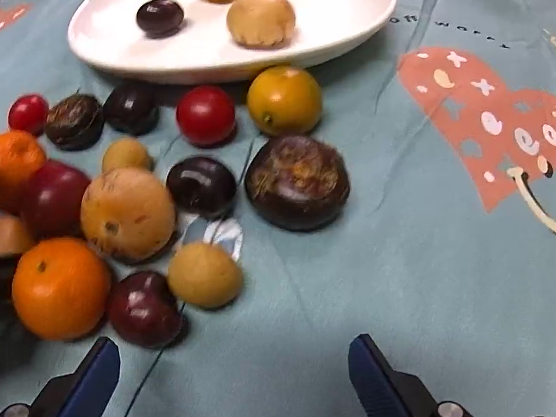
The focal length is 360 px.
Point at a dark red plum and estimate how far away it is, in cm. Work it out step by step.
Position in the image: (143, 308)
Edge pixels: (125, 277), (160, 348)
Apparent size = √((160 - 125)² + (348 - 277)²) = 79 px
Physical size ≈ 3.1 cm
Distance from the camera = focal length × physical size / apparent size = 360 × 3.1 / 79 = 14.1 cm
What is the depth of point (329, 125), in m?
0.179
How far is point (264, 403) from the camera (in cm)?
12.8
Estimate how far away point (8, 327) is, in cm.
15.0
